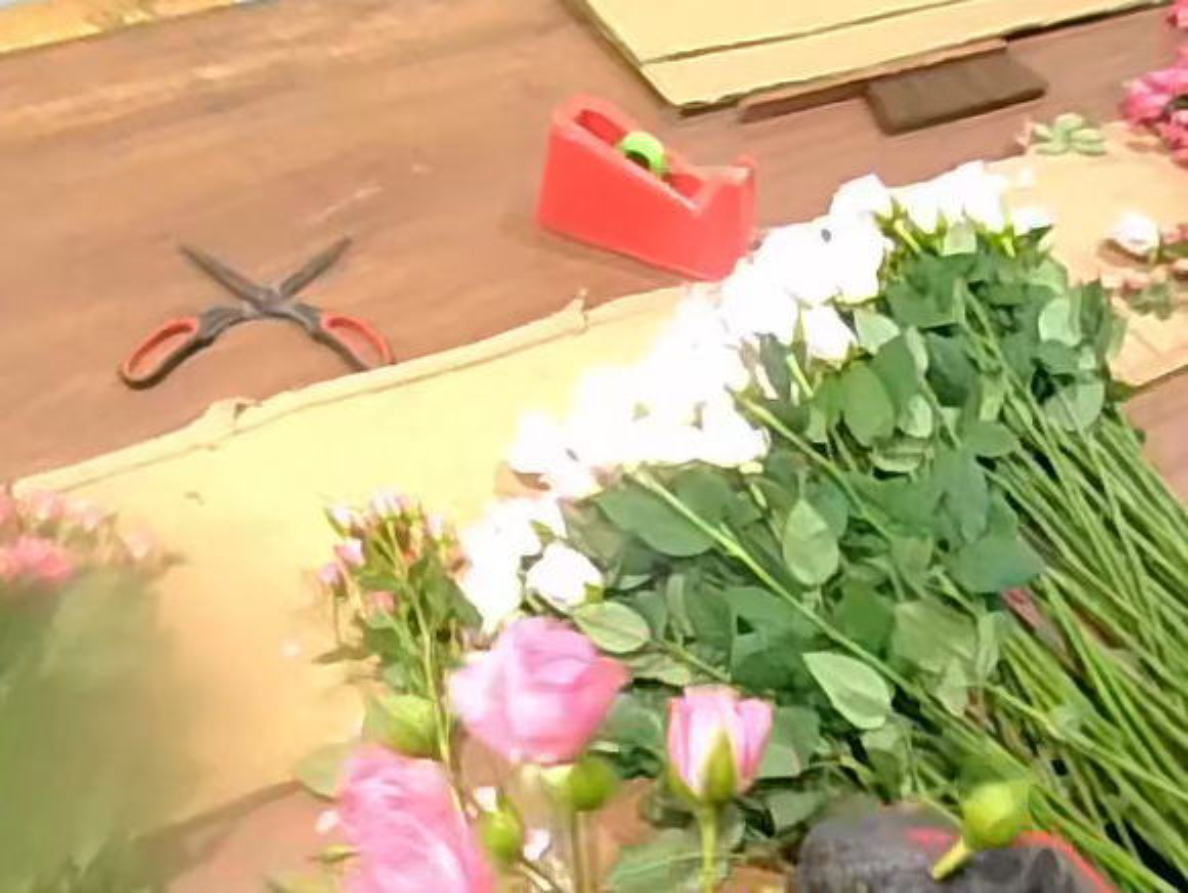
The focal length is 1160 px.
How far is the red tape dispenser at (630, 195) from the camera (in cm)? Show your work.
Endpoints: (544, 158), (756, 227)
Actual span ≈ 20.1 cm
Span in pixels = sqrt((756 - 544)^2 + (227 - 158)^2) = 223 px
Depth = focal length * actual span / span in pixels = 1160 * 20.1 / 223 = 104.6 cm
